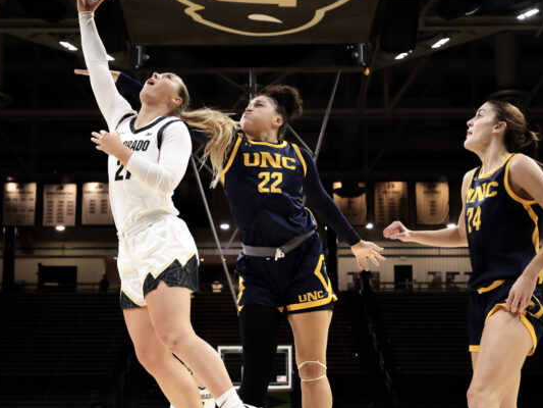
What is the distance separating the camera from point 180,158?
4506mm

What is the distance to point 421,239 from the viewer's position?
16.7 ft

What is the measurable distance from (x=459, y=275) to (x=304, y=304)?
29.0m

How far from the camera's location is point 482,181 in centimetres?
467

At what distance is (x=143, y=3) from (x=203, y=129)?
6.81 m

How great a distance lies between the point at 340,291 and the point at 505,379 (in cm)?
2720

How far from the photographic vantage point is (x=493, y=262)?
453 centimetres

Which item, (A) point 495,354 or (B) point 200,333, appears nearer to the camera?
(A) point 495,354

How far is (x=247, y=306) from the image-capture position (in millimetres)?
5096

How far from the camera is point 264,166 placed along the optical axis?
204 inches

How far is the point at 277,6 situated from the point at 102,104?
7.14 m

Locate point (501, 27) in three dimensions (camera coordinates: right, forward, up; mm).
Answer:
(4346, 18860, 3343)

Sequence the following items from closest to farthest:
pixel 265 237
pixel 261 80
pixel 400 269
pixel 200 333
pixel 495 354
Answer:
pixel 495 354 < pixel 265 237 < pixel 261 80 < pixel 200 333 < pixel 400 269

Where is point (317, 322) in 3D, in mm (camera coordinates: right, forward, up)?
(243, 5148, -634)

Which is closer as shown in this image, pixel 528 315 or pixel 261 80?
pixel 528 315

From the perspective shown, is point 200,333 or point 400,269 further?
point 400,269

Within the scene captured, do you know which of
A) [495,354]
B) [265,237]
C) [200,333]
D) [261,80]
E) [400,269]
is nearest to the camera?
[495,354]

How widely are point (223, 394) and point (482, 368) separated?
1201 millimetres

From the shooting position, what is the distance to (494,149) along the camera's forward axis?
474cm

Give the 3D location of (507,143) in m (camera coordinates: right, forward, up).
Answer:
(1.13, 4.74, 0.29)

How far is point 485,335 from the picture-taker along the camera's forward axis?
4.37 meters

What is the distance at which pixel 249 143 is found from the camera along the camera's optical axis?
5241 millimetres

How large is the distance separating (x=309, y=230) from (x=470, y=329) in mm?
1031
